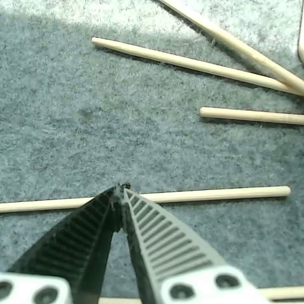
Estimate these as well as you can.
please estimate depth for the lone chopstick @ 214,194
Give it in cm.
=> Maybe 16.4 cm.
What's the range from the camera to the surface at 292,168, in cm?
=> Roughly 16.9 cm from the viewpoint.
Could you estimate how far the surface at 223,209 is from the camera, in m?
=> Somewhere near 0.165 m.
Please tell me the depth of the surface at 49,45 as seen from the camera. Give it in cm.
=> It's roughly 18.2 cm from the lens.
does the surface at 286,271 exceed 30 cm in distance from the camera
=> no
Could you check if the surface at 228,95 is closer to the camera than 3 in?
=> no
